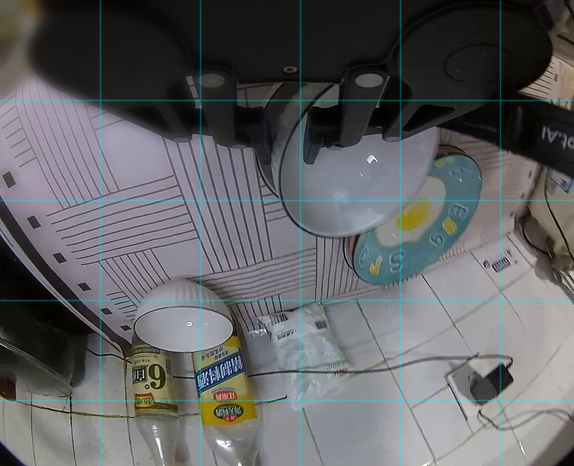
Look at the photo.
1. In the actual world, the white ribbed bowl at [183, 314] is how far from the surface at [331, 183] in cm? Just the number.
25.8
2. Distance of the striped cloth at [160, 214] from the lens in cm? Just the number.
23.8
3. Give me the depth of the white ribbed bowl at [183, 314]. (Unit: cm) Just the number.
30.7
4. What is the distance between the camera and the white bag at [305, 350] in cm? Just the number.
34.5
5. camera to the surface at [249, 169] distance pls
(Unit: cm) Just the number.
23.8
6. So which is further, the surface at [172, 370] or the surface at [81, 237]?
surface at [172, 370]
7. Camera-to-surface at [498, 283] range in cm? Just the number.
42.6
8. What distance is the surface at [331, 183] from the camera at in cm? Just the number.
17.2
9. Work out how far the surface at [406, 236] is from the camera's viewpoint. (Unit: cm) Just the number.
33.4
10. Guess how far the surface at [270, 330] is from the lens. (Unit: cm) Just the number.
37.9
